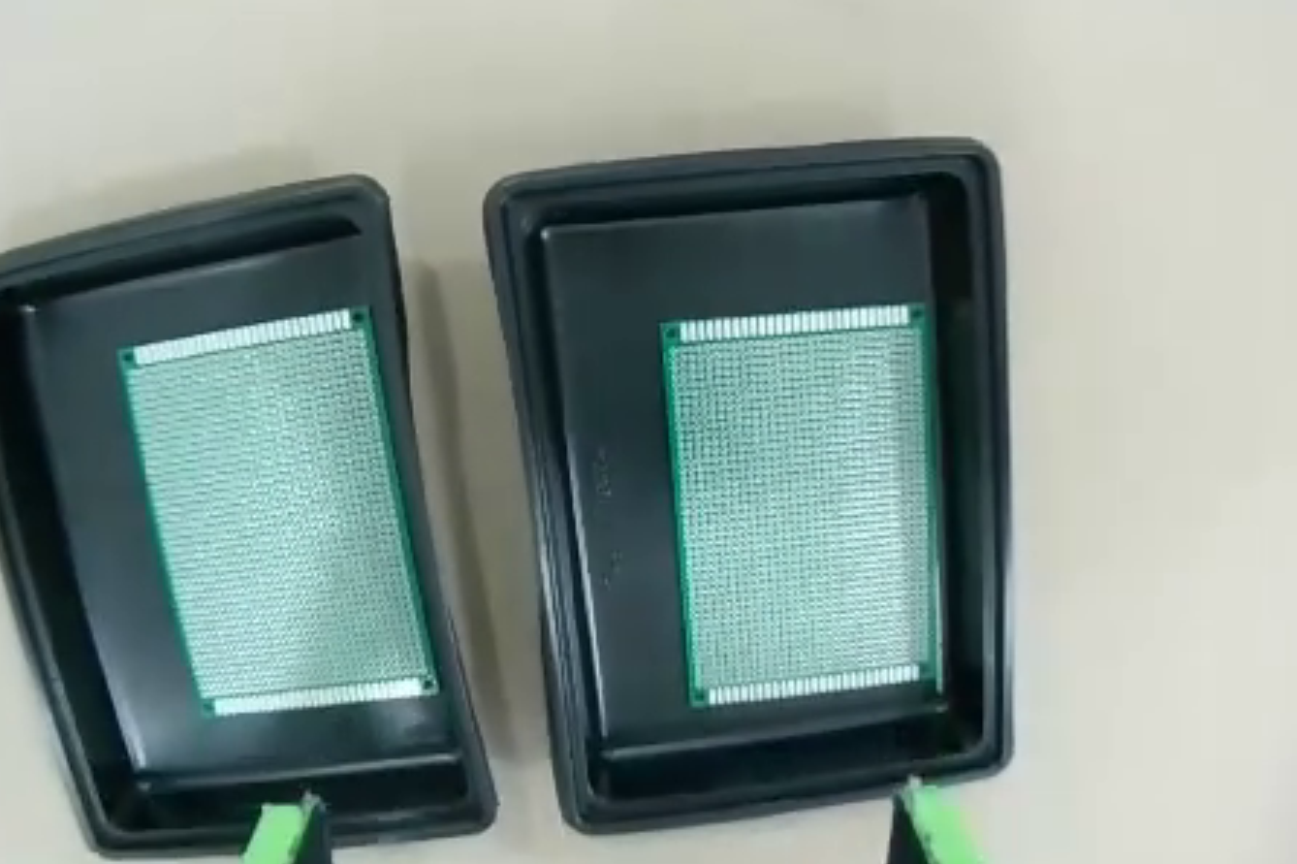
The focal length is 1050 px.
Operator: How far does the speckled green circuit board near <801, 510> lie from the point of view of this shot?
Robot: 12.4 inches.
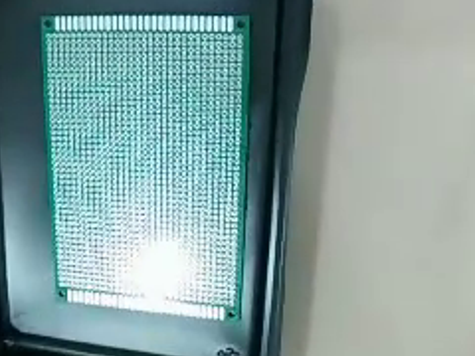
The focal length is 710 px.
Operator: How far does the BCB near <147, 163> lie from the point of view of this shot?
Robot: 10.7 inches.
